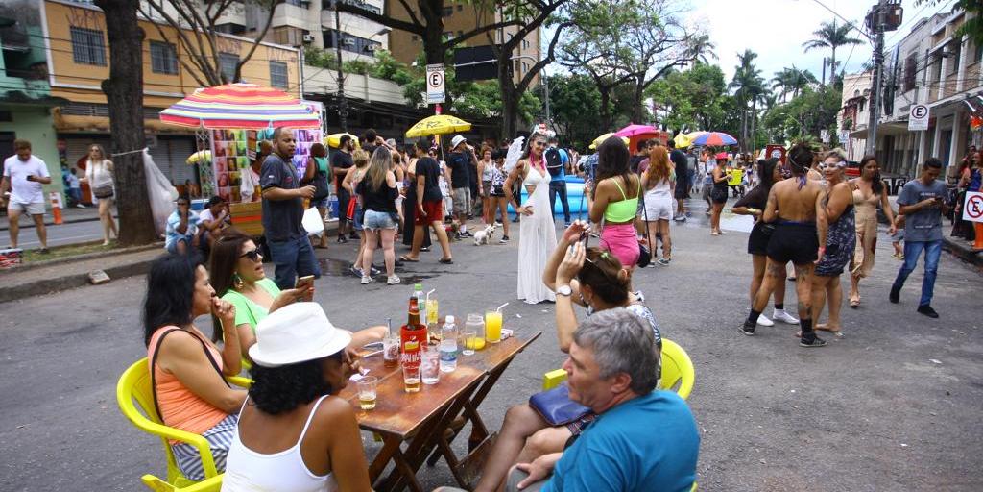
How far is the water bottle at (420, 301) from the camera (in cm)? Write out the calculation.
Edges: (415, 283), (425, 323)
Real size ≈ 23.5 cm
Size in the image = √((425 - 415)² + (323 - 283)²) = 41 px
Focal length ≈ 580 px
Depth = focal length · real size / size in the image = 580 · 23.5 / 41 = 332.4 cm
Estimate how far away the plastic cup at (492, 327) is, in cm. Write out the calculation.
Edges: (493, 311), (493, 343)
Real size ≈ 17.8 cm
Size in the image = 343 - 311 = 32 px
Depth = focal length · real size / size in the image = 580 · 17.8 / 32 = 322.6 cm
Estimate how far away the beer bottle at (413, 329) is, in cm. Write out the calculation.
Edges: (418, 300), (419, 355)
Real size ≈ 26.9 cm
Size in the image = √((419 - 418)² + (355 - 300)²) = 55 px
Depth = focal length · real size / size in the image = 580 · 26.9 / 55 = 283.7 cm
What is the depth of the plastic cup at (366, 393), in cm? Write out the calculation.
Edges: (367, 376), (365, 410)
Real size ≈ 14.4 cm
Size in the image = √((367 - 365)² + (410 - 376)²) = 34 px
Depth = focal length · real size / size in the image = 580 · 14.4 / 34 = 245.6 cm
